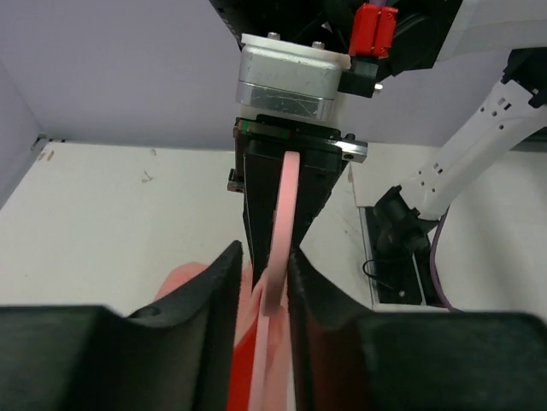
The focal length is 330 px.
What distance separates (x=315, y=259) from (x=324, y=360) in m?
0.554

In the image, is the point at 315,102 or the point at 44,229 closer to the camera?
the point at 315,102

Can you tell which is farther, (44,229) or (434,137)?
(434,137)

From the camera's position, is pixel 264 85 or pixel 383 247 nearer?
pixel 264 85

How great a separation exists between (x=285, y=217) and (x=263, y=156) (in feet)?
0.183

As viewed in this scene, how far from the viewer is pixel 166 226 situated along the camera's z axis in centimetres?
62.8

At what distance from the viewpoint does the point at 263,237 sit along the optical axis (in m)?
0.218

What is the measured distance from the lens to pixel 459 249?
2.038 ft

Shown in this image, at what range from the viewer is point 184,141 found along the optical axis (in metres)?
0.807

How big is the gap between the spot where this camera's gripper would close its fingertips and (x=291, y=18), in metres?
0.156

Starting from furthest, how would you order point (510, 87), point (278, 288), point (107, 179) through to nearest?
point (107, 179) → point (510, 87) → point (278, 288)

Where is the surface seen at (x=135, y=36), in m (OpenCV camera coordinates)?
(-0.269, -0.322, 0.619)

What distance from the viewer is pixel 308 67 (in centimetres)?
13.4

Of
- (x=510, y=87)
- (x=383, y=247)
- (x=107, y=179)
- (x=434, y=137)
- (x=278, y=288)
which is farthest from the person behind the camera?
(x=434, y=137)

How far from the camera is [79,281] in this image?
0.551 m

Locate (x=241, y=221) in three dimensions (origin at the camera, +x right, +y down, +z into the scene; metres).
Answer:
(-0.072, 0.025, 0.643)

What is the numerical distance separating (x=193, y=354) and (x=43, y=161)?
829 mm

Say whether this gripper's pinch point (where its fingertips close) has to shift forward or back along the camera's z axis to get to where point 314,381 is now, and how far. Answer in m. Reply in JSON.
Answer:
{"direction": "back", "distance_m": 0.090}

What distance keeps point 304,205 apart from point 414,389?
176 millimetres

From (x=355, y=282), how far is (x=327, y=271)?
0.052 meters

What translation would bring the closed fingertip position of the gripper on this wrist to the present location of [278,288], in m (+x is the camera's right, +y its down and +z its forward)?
(0.008, 0.010, -0.007)

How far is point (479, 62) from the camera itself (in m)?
0.641

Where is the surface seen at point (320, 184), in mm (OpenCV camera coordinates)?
(24, -14, 193)

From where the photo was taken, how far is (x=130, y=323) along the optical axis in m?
0.042

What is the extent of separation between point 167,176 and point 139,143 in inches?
6.85

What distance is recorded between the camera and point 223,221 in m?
0.641

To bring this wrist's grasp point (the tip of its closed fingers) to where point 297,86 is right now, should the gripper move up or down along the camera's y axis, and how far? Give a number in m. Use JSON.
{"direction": "up", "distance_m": 0.075}
